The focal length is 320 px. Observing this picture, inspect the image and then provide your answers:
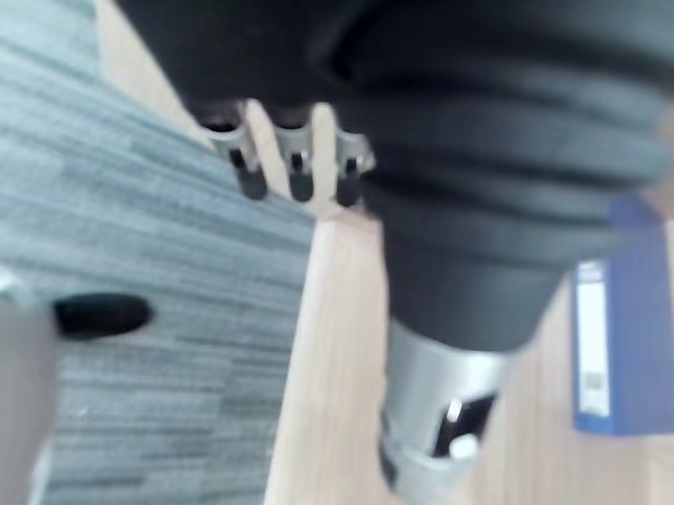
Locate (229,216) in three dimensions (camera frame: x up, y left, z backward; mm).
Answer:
(80, 223, -606)

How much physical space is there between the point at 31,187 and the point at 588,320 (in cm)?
74.8

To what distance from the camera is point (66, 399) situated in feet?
1.475

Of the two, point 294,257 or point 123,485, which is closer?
point 123,485

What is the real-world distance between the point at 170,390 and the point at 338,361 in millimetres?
290

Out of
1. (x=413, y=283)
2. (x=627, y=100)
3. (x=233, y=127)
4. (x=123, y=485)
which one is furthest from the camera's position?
(x=123, y=485)

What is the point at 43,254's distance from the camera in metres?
0.459

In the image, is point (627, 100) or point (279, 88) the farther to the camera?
point (279, 88)

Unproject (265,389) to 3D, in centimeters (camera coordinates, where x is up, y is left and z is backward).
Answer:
(-24.8, 15.1, -59.9)

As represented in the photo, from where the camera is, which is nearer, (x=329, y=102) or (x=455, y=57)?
(x=455, y=57)

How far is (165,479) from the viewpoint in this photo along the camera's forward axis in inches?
19.57

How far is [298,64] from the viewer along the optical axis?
62mm

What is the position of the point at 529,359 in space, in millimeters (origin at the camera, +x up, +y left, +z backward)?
(-96, -173, -301)

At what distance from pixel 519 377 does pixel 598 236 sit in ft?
0.930

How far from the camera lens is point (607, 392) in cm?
31.3

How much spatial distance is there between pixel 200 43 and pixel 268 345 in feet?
1.970

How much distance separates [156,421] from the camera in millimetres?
502

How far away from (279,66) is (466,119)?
0.040 m

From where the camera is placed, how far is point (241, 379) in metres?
0.578

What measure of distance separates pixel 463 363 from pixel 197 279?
0.575 metres

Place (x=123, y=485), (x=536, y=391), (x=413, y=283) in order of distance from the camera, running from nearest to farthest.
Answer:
(x=413, y=283)
(x=536, y=391)
(x=123, y=485)

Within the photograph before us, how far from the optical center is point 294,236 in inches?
26.43

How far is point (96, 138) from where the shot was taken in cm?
51.2
